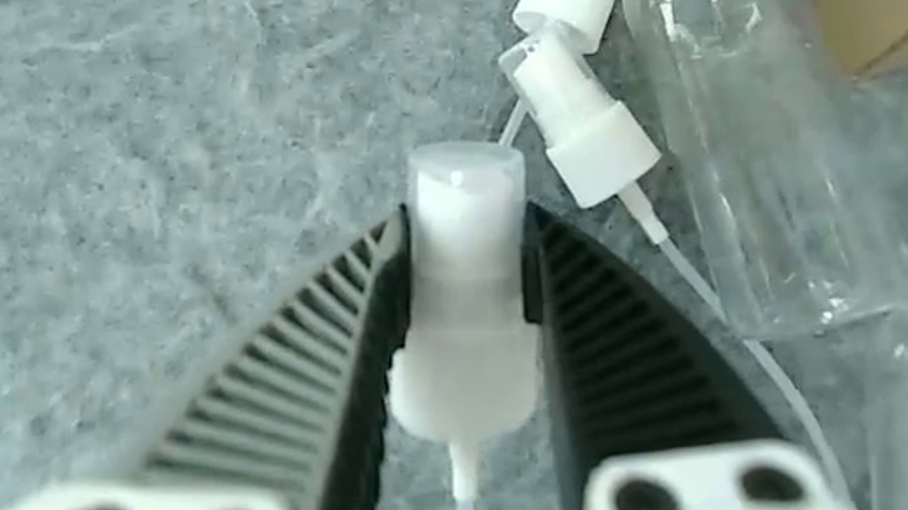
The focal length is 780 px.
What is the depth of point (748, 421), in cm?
8.6
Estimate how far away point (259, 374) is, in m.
0.094
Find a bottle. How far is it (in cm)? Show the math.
Pixel: (804, 247)
Edge pixels: (663, 130), (829, 67)
Apparent span = sqrt((829 - 663)**2 + (130 - 67)**2) = 178 px
True span ~ 4.7 cm
Distance from the camera = focal length * true span / apparent span = 780 * 4.7 / 178 = 20.6 cm
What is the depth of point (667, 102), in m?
0.207
